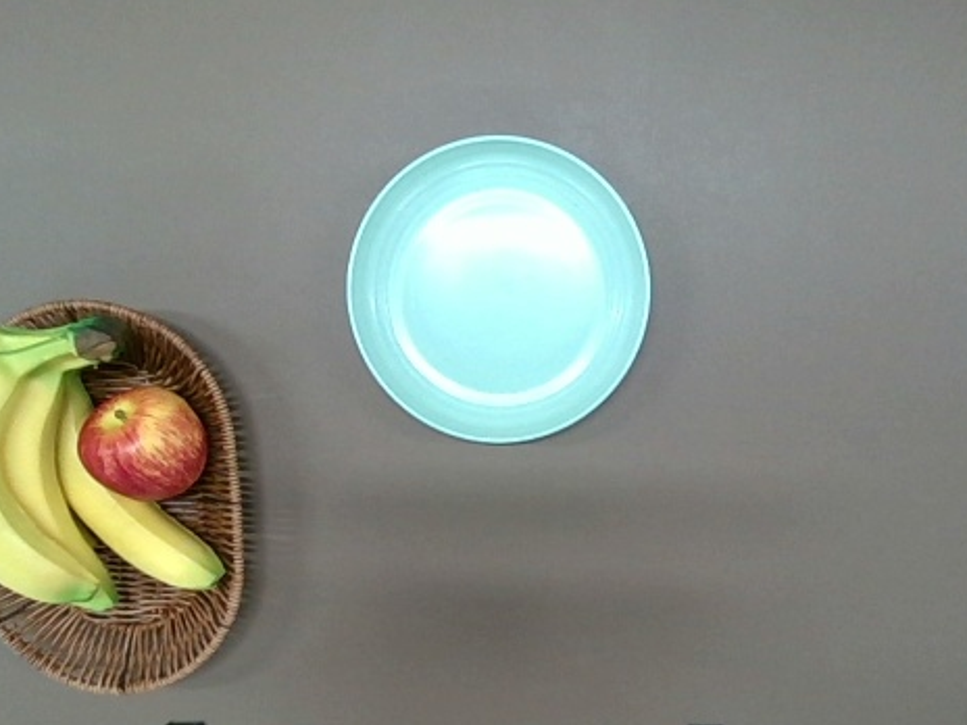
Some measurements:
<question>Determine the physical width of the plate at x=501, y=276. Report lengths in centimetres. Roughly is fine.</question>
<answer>Best guess: 20 centimetres.</answer>
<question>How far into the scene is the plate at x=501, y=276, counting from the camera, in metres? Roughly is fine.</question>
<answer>Somewhere near 0.54 metres.</answer>
